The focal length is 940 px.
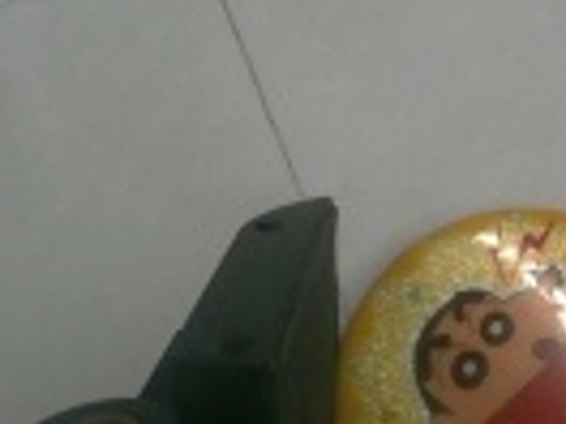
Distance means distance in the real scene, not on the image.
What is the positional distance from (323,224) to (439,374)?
0.019 m

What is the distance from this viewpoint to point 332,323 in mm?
90

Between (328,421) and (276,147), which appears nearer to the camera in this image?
(328,421)

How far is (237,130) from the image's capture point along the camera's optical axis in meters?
0.122

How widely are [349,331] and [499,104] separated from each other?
43mm

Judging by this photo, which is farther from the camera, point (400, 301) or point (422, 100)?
point (422, 100)

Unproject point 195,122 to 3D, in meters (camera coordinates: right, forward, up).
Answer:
(-0.011, 0.123, 0.011)

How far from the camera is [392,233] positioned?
0.113 metres

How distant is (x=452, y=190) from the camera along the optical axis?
114 millimetres

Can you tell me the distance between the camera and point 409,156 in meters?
0.117

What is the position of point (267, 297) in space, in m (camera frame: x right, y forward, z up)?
(-0.001, 0.078, -0.007)

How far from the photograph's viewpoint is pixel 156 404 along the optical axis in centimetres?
7.0

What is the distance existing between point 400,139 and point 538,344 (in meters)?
0.041

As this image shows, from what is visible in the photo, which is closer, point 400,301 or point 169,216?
point 400,301

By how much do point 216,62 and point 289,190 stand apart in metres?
0.021

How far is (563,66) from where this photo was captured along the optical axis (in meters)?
0.118

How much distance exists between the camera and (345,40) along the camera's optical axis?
0.409 ft

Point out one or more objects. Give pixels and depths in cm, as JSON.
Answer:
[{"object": "round cartoon badge", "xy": [529, 409], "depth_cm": 8.3}]
